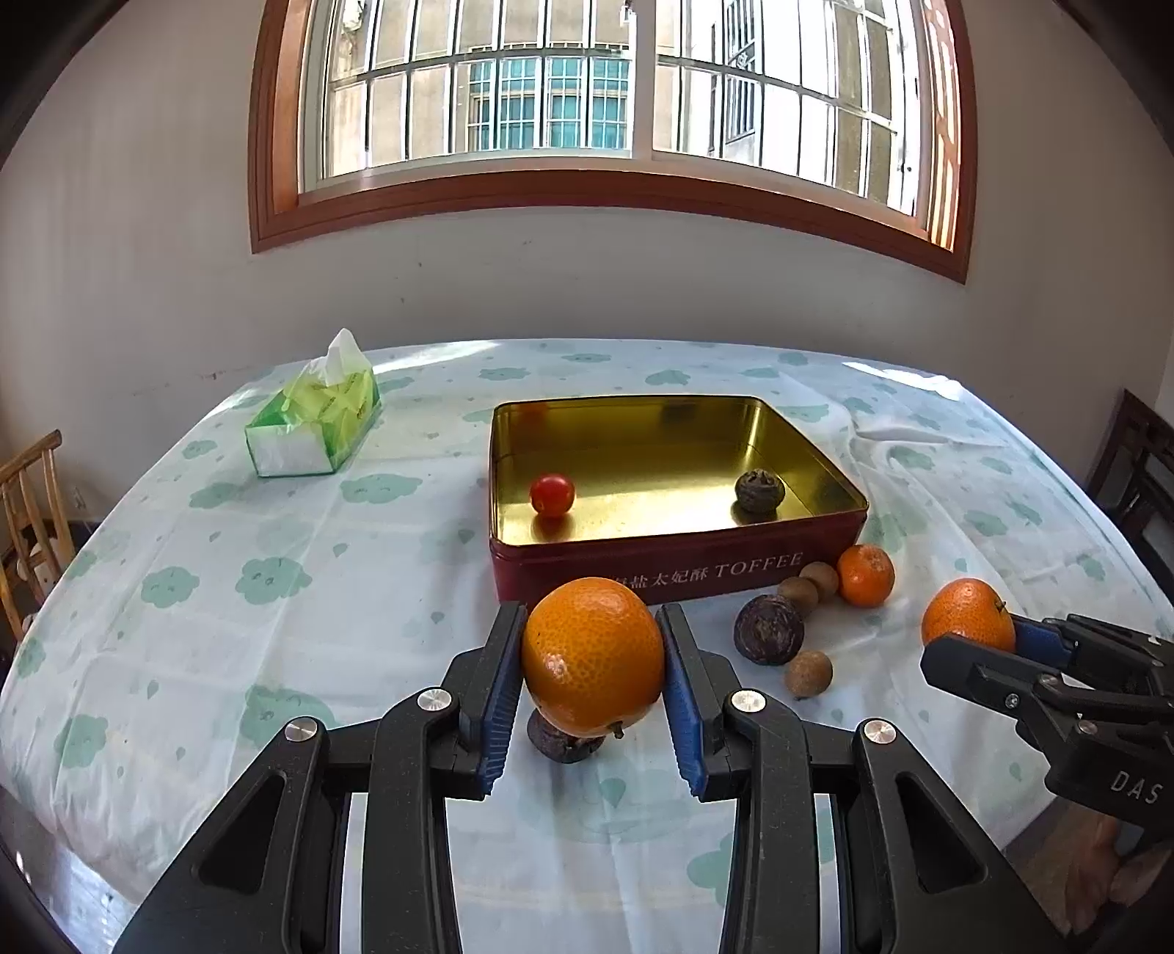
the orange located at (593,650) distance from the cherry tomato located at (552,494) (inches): 8
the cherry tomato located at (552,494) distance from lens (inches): 12
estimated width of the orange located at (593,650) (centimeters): 3
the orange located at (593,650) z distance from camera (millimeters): 95
